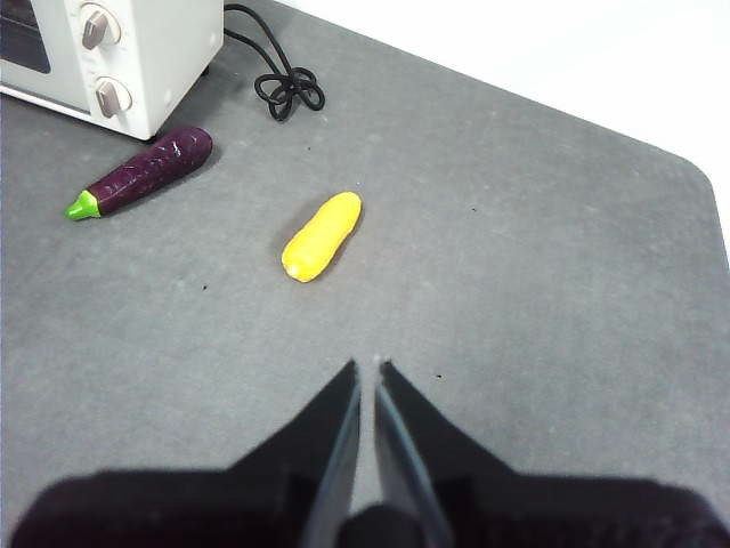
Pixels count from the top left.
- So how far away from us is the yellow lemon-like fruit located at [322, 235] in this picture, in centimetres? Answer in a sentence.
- The yellow lemon-like fruit located at [322, 235] has a depth from the camera of 52 cm.
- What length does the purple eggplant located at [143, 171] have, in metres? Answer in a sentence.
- In real life, the purple eggplant located at [143, 171] is about 0.17 m long.
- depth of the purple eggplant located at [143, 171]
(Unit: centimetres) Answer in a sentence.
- Looking through the camera, the purple eggplant located at [143, 171] is about 52 cm away.
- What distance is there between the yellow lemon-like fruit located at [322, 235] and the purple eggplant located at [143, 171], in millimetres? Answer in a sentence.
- The estimated distance from the purple eggplant located at [143, 171] to the yellow lemon-like fruit located at [322, 235] is 191 mm.
